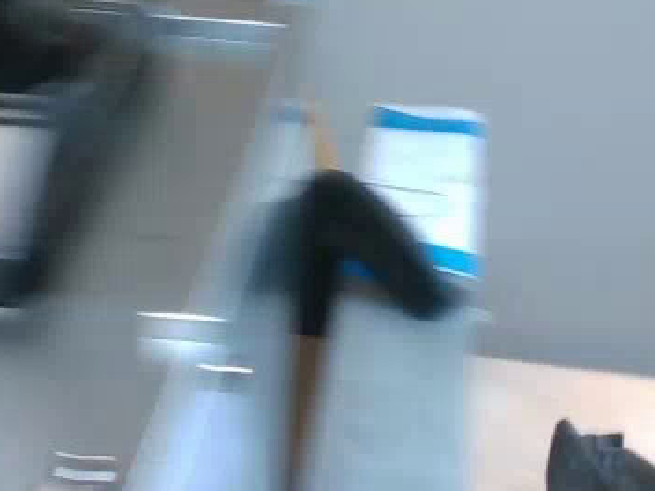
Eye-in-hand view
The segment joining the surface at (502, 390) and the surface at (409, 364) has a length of 13.5cm.
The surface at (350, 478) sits 54.2cm from the camera.
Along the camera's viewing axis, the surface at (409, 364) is 61.2cm out.
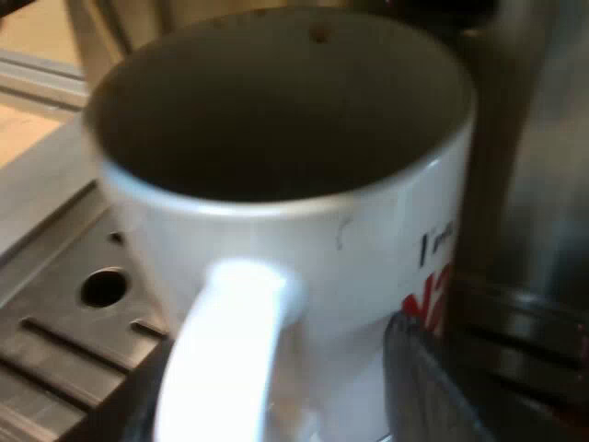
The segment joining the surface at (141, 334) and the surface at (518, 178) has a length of 13.5cm.
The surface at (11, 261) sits 23.7cm from the camera.
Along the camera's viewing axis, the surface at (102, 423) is 7.5cm out.
